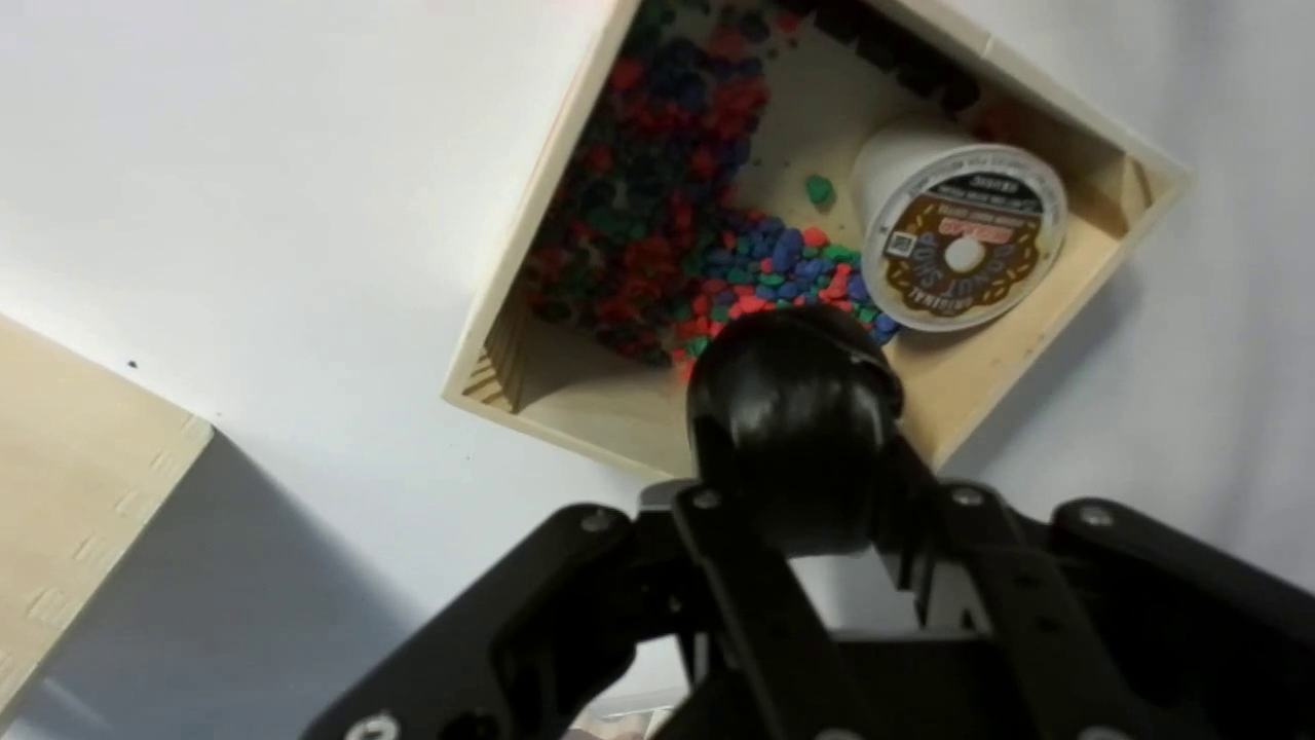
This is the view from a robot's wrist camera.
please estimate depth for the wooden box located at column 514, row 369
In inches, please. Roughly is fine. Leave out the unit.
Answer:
8
